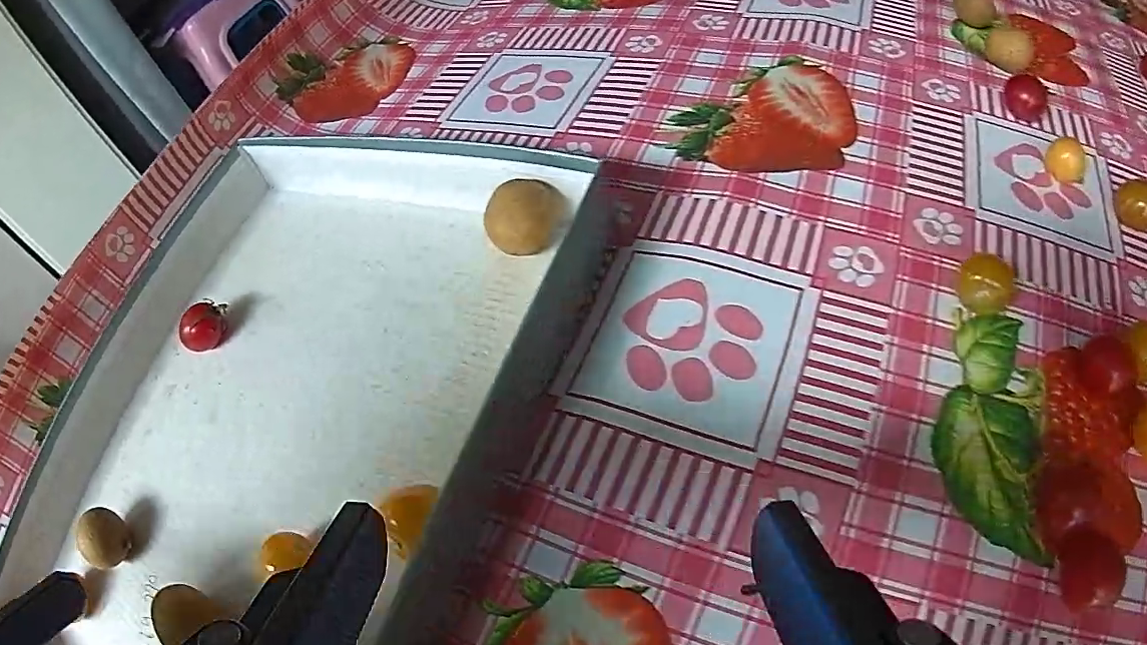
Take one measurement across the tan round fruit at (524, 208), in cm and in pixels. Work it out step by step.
Physical size ≈ 2.9 cm
Edges: (506, 252), (537, 180)
Size in pixels = √((537 − 506)² + (252 − 180)²) = 78 px
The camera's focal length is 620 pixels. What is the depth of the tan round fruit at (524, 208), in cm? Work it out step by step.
Depth = focal length × physical size ÷ size in pixels = 620 × 2.9 ÷ 78 = 23.1 cm
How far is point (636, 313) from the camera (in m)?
0.211
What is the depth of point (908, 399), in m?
0.171
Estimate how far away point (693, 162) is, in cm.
24.3
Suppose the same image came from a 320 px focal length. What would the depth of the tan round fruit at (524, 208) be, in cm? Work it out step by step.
Depth = focal length × physical size ÷ size in pixels = 320 × 2.9 ÷ 78 = 11.9 cm
